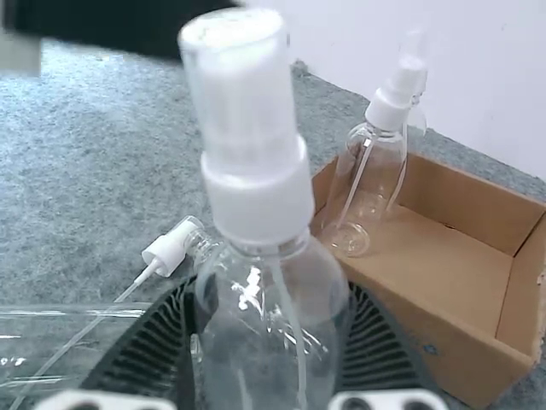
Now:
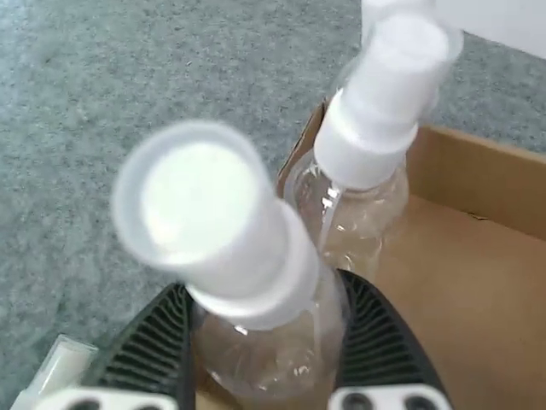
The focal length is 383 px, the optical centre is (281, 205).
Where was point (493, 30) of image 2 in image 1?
[469, 140]
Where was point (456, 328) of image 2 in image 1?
[428, 276]
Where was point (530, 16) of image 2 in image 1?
[493, 133]
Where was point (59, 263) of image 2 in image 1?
[179, 196]
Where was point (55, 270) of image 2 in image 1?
[175, 199]
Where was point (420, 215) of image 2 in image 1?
[411, 219]
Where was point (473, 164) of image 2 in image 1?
[445, 184]
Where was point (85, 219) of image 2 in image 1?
[197, 179]
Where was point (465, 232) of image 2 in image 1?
[439, 232]
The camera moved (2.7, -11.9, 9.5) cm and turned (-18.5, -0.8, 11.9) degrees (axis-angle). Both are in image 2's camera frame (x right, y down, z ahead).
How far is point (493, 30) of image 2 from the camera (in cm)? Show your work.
In image 1: (469, 140)
Lens distortion: small
With the camera's turn undone = (469, 140) rotated by (18.5, 0.8, -11.9) degrees = (468, -46)
Parallax in y = -46 - 30 = -76 px
Pixels from centre = -46 - 205 = -251 px
Depth = (focal length * move down - pixels from centre * move ahead) / parallax = (383 * (-11.9) - (-251) * 9.5) / (-76) = (-4557.7 - (-2384.5)) / (-76) = -2173.2 / (-76) = 28.6 cm
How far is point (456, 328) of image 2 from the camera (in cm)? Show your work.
In image 1: (428, 276)
Lens distortion: small
With the camera's turn undone = (428, 276) rotated by (18.5, 0.8, -11.9) degrees = (434, 119)
Parallax in y = 119 - 328 = -209 px
Pixels from centre = 119 - 205 = -86 px
Depth = (focal length * move down - pixels from centre * move ahead) / parallax = (383 * (-11.9) - (-86) * 9.5) / (-209) = (-4557.7 - (-817)) / (-209) = -3740.7 / (-209) = 17.9 cm
